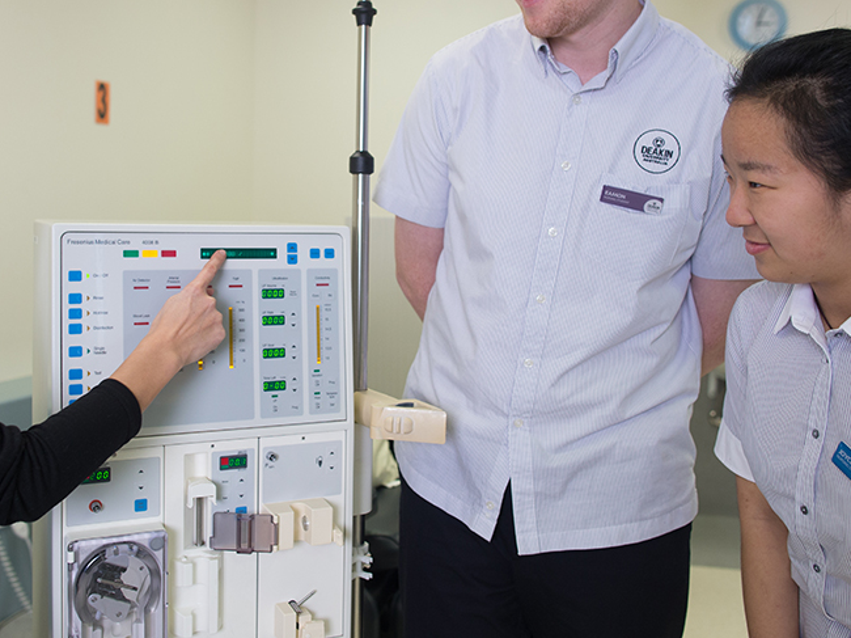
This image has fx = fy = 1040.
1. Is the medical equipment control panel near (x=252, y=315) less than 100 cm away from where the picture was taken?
No.
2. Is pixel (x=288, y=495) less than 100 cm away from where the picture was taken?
No.
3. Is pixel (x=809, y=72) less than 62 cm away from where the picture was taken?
No.
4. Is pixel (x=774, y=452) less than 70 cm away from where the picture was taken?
No.
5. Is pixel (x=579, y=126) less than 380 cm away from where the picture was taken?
Yes.
